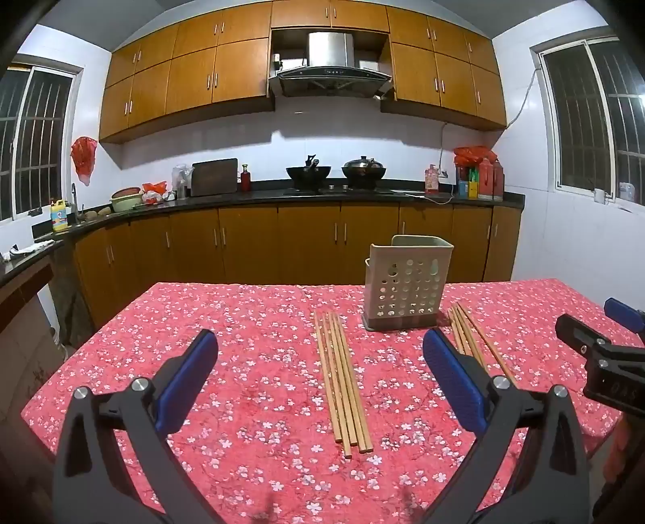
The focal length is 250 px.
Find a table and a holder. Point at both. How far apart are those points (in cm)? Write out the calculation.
Table: pixel (249, 323), depth ≈ 41.1 cm
Holder: pixel (407, 282), depth ≈ 36.2 cm
Offset in the image plane ≈ 26.7 cm
Depth offset = 41.1 - 36.2 = 4.9 cm
Distance = √(offset in the image plane² + depth offset²) = √(26.7² + 4.9²) = 27.1 cm
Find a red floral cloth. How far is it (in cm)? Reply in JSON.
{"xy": [261, 403], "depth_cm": 24.5}
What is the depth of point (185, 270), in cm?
154.8
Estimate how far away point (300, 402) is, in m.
0.252
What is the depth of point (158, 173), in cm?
183.2
